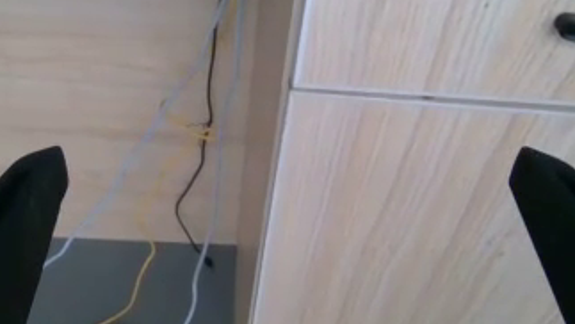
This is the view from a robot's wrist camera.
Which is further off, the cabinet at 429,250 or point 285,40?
cabinet at 429,250

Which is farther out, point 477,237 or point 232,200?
point 232,200

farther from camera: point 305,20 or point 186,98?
point 186,98

